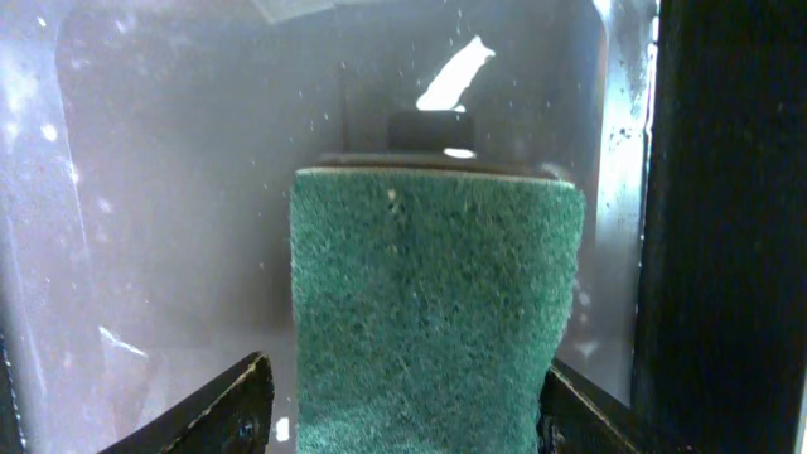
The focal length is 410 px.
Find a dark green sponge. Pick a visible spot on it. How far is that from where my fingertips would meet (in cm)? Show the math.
Where the fingertips would meet: pixel (399, 375), depth ≈ 9.5 cm
Dark green sponge: pixel (435, 251), depth ≈ 7.6 cm
Forward = object depth − fingertip depth = 7.6 − 9.5 = -1.9 cm
Right of the fingertips ≈ 0.7 cm
Down from the fingertips ≈ -3.0 cm
Straight-line distance = √(forward² + right² + down²) = √((-1.9)² + 0.7² + (-3.0)²) = 3.6 cm
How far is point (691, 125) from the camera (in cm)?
8.9
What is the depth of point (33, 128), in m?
0.10
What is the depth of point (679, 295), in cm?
9.4
